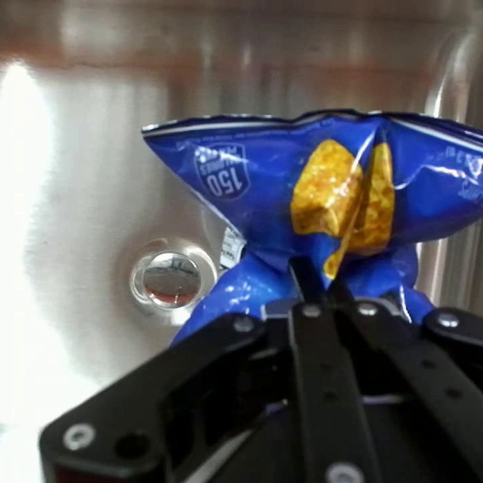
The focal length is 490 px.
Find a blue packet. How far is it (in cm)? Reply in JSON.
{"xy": [339, 185], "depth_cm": 14.1}
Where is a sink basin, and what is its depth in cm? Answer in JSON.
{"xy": [1, 235], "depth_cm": 34.7}
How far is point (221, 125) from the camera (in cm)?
15.1
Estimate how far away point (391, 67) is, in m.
0.32
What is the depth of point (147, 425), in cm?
9.0
